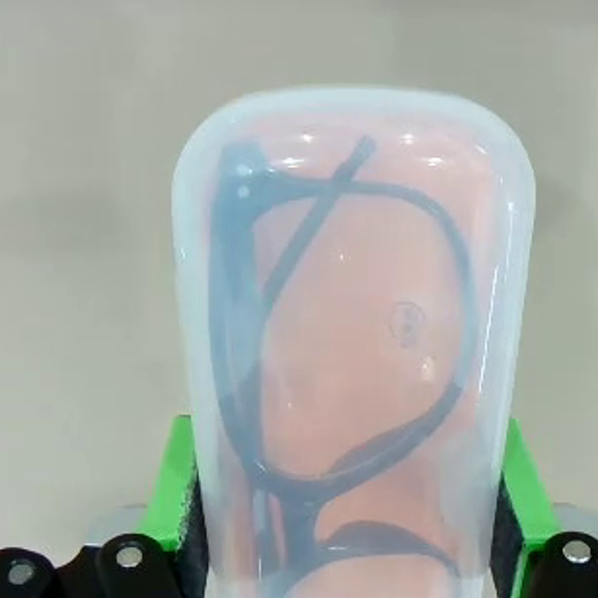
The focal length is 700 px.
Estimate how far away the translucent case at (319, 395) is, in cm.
12.1
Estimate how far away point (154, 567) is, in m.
0.09
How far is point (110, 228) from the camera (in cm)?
26.7
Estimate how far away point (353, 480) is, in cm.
11.9
